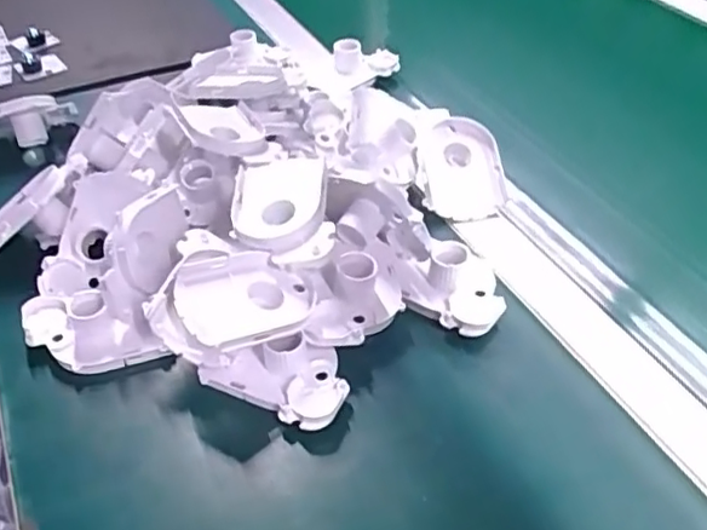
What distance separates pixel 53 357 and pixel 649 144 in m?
1.511

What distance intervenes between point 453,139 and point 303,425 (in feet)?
0.917

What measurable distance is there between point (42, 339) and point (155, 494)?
0.139 m

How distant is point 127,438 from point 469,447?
0.205 metres

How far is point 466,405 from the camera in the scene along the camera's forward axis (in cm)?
43.9

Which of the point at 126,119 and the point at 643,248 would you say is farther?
the point at 643,248

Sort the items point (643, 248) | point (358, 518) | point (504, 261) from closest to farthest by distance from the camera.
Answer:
1. point (358, 518)
2. point (504, 261)
3. point (643, 248)

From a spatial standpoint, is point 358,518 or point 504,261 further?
point 504,261

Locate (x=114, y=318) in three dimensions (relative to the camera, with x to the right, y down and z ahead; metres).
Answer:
(-0.160, 0.036, 0.469)

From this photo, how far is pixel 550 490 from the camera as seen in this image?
393 mm

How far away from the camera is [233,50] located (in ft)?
2.346

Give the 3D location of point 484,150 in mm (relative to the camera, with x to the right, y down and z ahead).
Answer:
(103, -90, 579)

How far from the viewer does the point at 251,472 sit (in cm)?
41.3

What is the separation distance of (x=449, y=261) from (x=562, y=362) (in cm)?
9.8

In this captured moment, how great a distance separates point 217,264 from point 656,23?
1.195 metres

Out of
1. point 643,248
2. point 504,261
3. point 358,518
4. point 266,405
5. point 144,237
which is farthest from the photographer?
point 643,248

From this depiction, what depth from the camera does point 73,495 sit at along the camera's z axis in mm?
396

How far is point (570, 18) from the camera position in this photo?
4.967ft

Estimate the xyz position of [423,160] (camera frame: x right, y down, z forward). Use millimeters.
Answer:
(54, -82, 573)

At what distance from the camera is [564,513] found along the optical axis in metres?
0.384

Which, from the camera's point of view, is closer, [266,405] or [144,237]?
[266,405]

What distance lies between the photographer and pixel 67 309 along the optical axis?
0.483m

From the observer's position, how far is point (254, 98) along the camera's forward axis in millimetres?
611
